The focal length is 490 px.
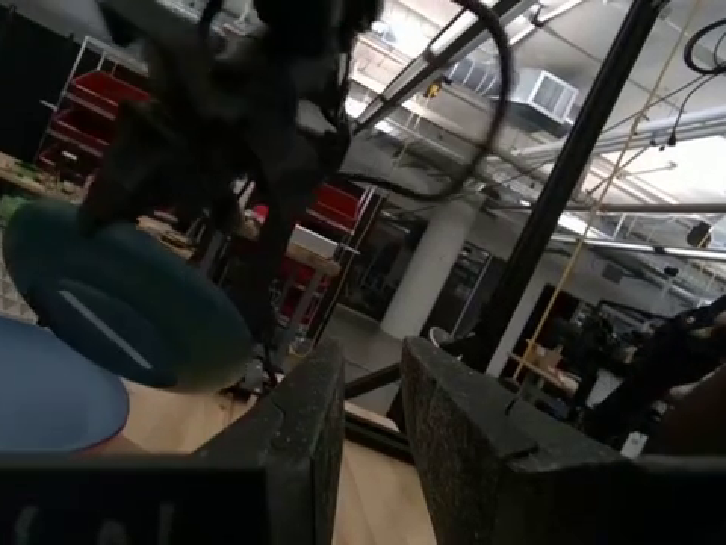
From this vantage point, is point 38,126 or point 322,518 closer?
point 322,518

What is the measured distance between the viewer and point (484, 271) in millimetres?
4611

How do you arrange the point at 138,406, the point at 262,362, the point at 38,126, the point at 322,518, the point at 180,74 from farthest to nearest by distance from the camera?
the point at 38,126 > the point at 262,362 > the point at 138,406 > the point at 180,74 > the point at 322,518

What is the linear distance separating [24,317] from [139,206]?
378 millimetres

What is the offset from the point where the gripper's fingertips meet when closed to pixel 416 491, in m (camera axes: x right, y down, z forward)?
(0.074, 0.301, 0.611)

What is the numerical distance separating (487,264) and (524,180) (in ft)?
2.679

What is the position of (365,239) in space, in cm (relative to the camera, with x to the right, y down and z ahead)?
(1.2, -29.3, 443.7)

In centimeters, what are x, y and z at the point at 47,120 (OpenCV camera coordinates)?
(-196.6, -94.8, 291.8)

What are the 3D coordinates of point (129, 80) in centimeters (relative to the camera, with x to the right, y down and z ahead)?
(-156.4, -128.0, 317.3)

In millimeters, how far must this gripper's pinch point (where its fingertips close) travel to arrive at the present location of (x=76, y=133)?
3447

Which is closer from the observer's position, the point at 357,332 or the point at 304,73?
the point at 304,73

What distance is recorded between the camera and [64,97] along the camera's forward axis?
296.5cm

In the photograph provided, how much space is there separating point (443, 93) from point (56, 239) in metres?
4.444

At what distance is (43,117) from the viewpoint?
2.913m

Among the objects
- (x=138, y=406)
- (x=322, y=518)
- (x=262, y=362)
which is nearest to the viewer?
(x=322, y=518)

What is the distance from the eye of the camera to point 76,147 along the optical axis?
2918 mm

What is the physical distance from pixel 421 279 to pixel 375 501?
390.3 centimetres

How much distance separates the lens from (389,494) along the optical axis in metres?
0.663

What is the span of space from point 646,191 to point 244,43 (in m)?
4.559

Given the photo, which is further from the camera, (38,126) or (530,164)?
(530,164)

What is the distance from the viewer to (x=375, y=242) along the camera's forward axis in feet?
14.610

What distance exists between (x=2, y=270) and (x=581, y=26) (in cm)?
354.9

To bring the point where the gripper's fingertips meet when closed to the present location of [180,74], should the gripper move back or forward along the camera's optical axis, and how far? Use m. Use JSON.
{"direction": "forward", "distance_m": 0.133}

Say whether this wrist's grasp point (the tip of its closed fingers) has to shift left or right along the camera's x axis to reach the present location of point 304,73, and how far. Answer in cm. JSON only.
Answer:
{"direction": "left", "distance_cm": 3.9}

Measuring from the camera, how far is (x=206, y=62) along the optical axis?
0.253 m

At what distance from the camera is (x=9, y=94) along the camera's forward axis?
282.7 cm

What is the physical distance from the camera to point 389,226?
176.49 inches
